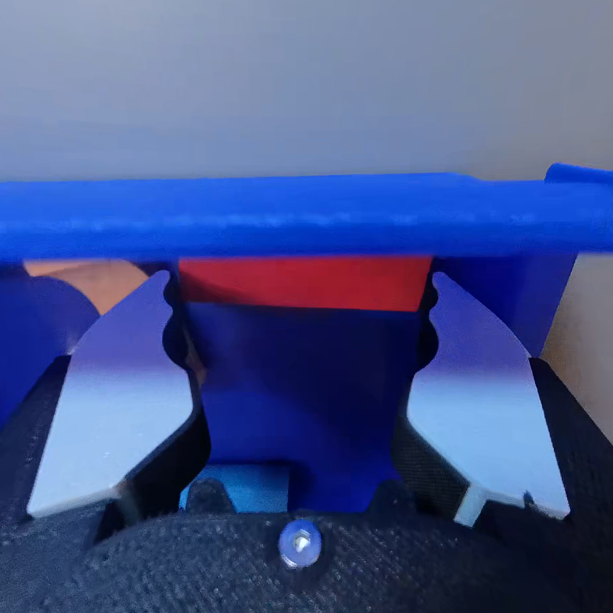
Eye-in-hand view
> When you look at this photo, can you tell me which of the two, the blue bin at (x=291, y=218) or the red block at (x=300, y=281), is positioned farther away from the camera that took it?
The red block
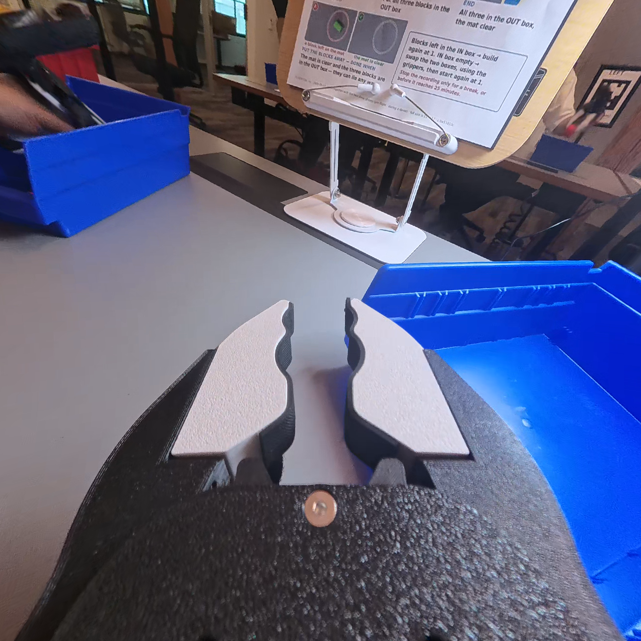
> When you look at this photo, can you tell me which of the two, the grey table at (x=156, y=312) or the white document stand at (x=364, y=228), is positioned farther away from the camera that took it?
The white document stand
